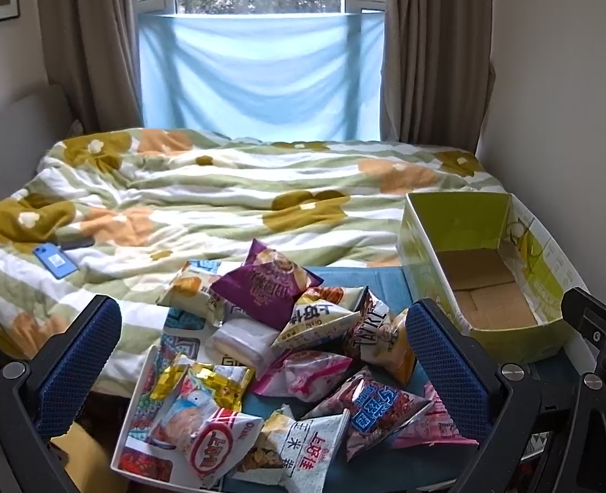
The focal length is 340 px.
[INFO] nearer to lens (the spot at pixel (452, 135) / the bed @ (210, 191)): the bed @ (210, 191)
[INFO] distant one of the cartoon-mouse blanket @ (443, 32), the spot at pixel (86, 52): not visible
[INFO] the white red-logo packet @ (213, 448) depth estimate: 292 mm
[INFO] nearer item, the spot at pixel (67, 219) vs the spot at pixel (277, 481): the spot at pixel (277, 481)
